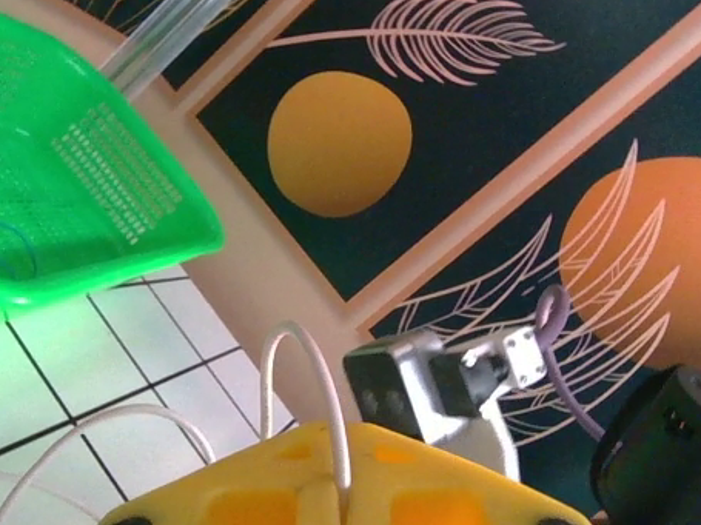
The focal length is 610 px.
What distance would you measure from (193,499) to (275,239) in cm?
68.8

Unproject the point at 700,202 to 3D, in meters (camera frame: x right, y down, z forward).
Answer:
(0.367, -0.064, 0.649)

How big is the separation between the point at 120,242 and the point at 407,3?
0.43 metres

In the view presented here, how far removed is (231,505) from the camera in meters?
0.07

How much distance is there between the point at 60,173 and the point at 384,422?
0.49m

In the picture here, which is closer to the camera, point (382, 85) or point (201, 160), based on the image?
point (382, 85)

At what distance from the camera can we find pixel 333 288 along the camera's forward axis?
73.7 cm

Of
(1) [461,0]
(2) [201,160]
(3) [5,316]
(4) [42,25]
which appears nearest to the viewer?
(3) [5,316]

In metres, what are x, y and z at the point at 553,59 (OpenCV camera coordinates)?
(0.226, -0.226, 0.674)

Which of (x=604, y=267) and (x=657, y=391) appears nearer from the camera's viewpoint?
(x=657, y=391)

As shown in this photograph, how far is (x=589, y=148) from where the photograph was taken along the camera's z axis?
2.200 feet

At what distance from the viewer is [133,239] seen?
0.60 metres

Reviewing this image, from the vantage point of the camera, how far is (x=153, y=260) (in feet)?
1.37

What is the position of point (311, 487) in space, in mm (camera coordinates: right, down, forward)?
(-5, 26, 72)

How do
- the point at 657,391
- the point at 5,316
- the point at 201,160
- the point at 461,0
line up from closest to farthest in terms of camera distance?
the point at 657,391 < the point at 5,316 < the point at 461,0 < the point at 201,160

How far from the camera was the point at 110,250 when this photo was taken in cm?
57.7

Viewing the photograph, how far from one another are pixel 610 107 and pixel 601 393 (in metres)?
0.31

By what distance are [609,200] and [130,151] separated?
20.03 inches

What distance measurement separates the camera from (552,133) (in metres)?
0.68

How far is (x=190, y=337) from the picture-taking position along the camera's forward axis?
0.60 meters

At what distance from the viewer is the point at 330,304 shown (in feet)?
2.42

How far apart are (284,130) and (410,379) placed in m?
0.57
